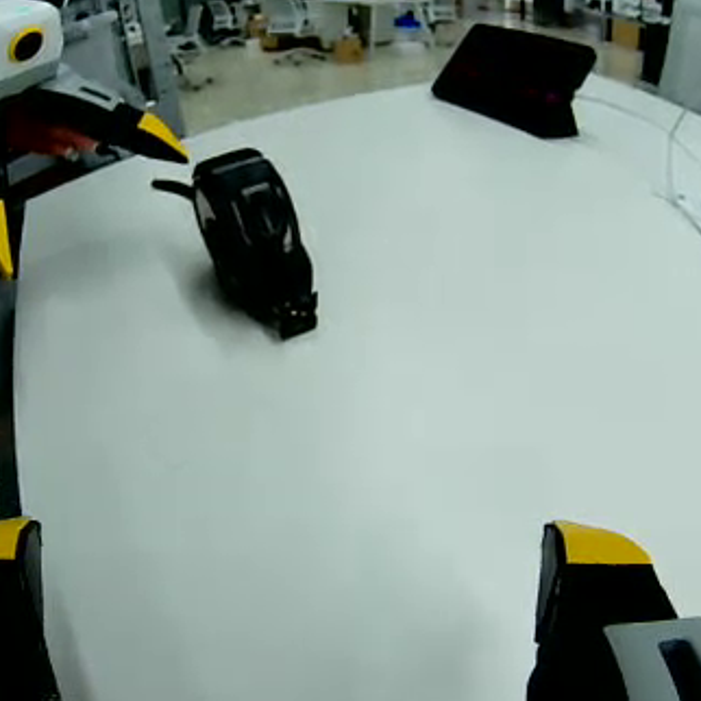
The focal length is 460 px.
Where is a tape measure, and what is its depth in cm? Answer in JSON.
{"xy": [262, 238], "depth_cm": 24.3}
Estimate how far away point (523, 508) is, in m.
0.156
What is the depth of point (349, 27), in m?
4.220
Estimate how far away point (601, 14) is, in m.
3.761
